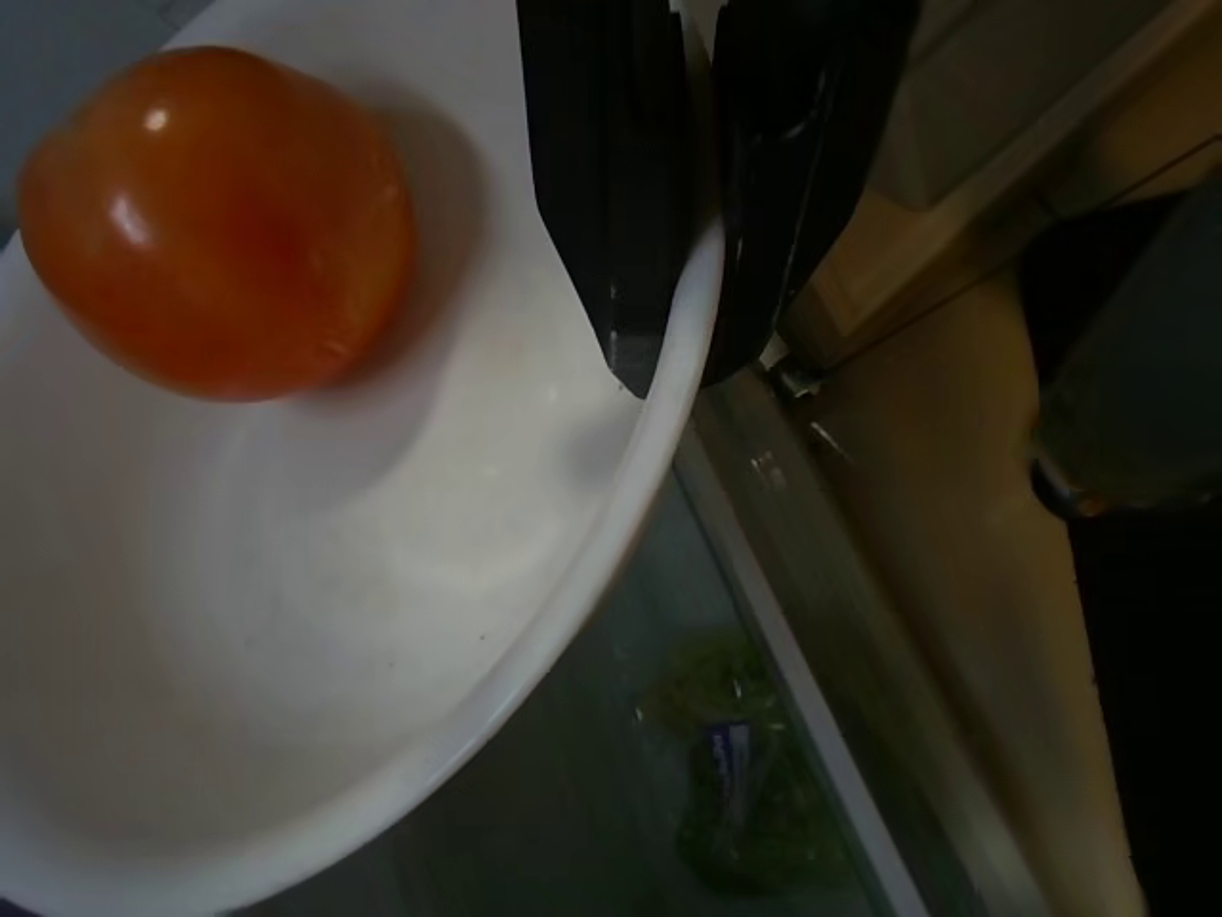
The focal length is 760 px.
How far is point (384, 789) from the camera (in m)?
0.079
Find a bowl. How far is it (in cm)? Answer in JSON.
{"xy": [342, 633], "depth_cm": 13.8}
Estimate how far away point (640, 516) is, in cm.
7.4
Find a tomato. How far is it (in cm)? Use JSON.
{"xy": [212, 220], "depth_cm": 11.1}
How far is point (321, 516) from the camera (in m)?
0.153
